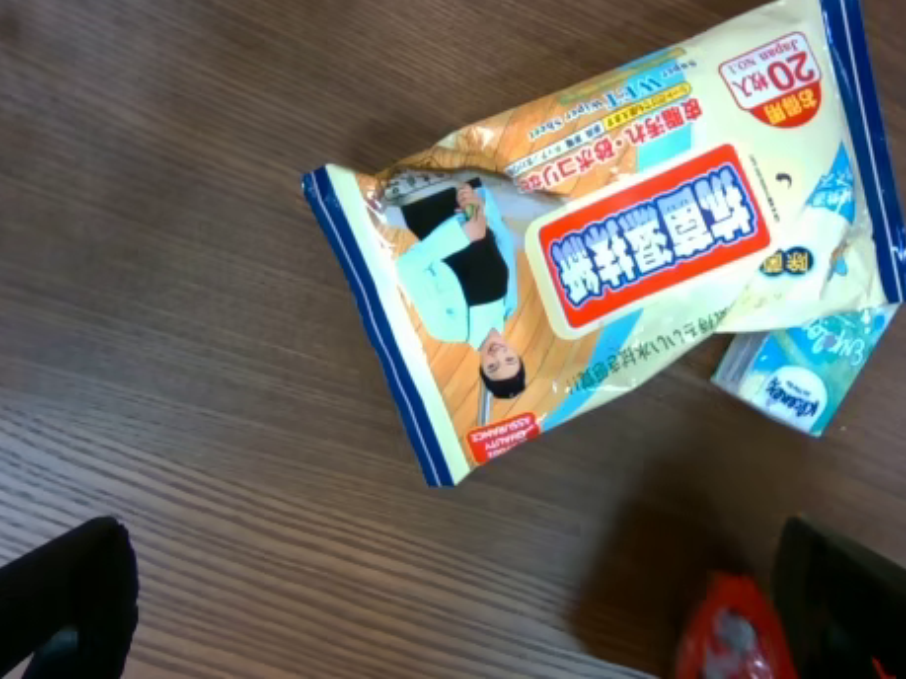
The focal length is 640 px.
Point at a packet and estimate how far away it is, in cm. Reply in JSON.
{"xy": [658, 212], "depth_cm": 24.4}
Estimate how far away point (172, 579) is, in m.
0.287
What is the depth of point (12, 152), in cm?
23.7
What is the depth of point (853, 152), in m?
0.244
